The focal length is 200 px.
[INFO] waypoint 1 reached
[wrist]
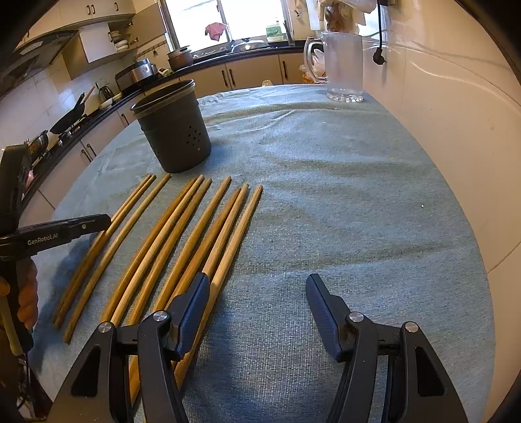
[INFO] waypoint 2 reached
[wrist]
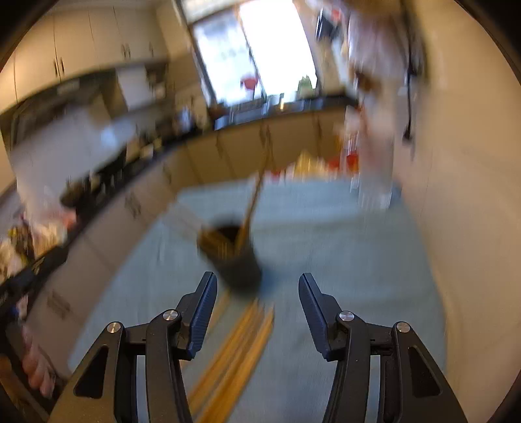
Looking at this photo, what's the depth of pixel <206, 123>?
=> 68.9 inches
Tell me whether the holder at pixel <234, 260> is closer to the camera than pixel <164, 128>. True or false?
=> true
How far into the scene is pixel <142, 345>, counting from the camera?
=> 2.4 inches
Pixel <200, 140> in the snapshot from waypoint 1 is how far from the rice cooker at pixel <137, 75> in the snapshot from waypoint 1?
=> 63.1 inches
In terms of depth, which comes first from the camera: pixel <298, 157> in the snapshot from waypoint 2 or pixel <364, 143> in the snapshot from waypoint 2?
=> pixel <364, 143> in the snapshot from waypoint 2
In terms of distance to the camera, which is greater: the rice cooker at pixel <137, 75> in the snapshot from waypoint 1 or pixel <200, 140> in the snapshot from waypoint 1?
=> the rice cooker at pixel <137, 75> in the snapshot from waypoint 1
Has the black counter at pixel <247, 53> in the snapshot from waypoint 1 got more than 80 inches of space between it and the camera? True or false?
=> false
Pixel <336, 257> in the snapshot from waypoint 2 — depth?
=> 12.7 inches
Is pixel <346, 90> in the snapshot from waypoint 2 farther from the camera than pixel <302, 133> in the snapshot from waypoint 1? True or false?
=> true
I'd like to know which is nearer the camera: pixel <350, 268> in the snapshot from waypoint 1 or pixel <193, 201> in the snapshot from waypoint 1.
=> pixel <350, 268> in the snapshot from waypoint 1
